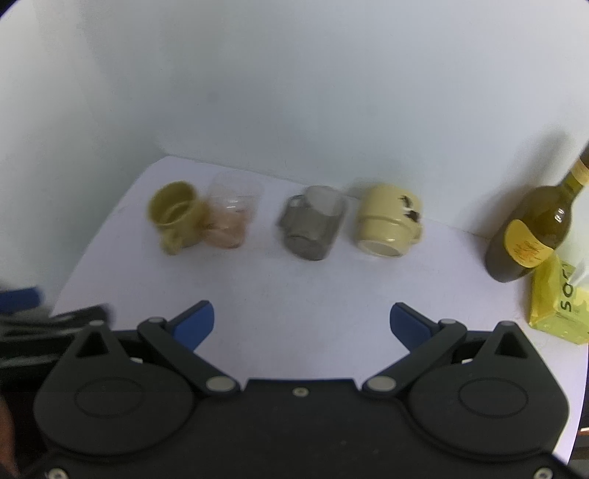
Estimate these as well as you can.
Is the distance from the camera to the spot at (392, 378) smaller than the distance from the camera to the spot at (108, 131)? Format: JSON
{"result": true}
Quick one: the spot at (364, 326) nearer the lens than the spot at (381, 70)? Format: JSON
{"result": false}
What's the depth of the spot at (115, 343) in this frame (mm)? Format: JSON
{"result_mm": 65}
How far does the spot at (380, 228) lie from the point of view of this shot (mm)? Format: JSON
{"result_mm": 315}
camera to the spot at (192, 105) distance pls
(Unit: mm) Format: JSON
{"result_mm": 355}
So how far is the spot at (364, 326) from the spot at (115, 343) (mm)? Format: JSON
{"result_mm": 302}
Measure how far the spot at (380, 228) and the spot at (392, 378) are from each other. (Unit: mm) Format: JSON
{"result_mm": 271}
